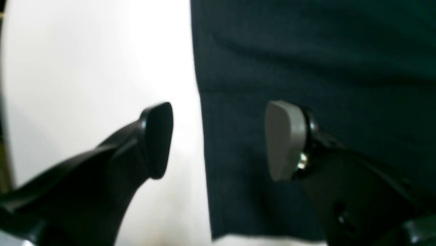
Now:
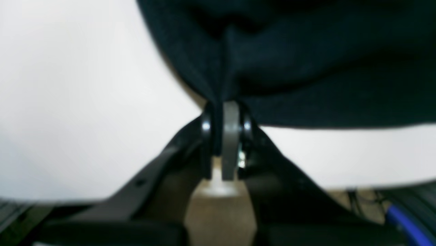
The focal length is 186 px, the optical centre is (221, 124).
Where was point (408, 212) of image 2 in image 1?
out of view
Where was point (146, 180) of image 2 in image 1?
on the gripper
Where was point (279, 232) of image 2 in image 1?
on the gripper
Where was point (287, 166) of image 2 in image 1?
on the gripper
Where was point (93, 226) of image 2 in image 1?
on the gripper
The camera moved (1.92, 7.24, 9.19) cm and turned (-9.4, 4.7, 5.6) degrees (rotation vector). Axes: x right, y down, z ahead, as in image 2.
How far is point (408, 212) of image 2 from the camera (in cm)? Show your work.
Match in image 1: out of view, so can't triangulate
Depth ≈ 26.8 cm
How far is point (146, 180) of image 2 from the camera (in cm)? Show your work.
Match in image 1: it moves with the camera, so can't triangulate
Depth ≈ 6.2 cm
